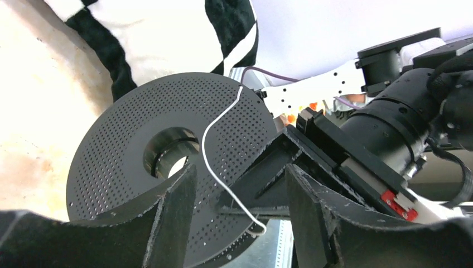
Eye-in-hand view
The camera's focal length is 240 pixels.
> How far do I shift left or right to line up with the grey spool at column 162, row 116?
My estimate is 8.0 cm to the left.
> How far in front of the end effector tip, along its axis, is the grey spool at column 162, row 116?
9.1 cm from the fingertips.
